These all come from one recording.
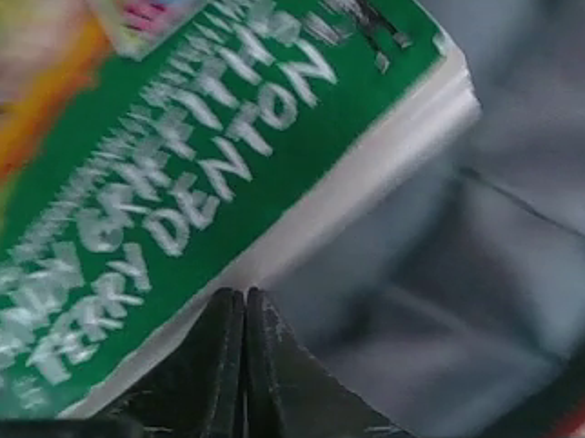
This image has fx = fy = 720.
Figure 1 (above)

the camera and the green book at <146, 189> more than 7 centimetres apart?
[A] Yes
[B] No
[A] Yes
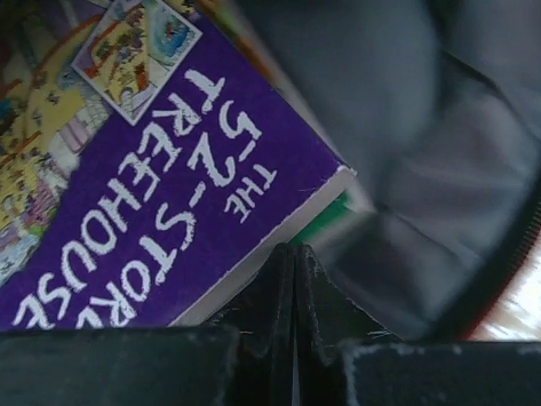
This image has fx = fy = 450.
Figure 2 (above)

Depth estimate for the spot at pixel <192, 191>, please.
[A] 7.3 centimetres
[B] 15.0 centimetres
[B] 15.0 centimetres
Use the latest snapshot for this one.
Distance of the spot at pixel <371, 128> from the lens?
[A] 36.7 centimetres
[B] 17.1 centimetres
[B] 17.1 centimetres
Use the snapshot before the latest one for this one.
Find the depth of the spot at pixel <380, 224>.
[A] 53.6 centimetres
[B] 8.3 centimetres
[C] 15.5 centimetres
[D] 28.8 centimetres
[C] 15.5 centimetres
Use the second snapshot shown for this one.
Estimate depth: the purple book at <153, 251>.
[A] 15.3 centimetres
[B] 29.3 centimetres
[A] 15.3 centimetres
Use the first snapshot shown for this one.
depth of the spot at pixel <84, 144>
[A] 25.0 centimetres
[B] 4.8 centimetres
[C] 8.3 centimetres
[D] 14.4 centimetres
[D] 14.4 centimetres
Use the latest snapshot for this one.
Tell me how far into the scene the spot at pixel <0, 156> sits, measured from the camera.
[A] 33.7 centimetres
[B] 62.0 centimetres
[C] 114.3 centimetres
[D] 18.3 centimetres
[D] 18.3 centimetres
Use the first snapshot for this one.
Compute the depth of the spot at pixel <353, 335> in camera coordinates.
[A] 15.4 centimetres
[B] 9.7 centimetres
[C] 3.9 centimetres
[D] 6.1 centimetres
[A] 15.4 centimetres
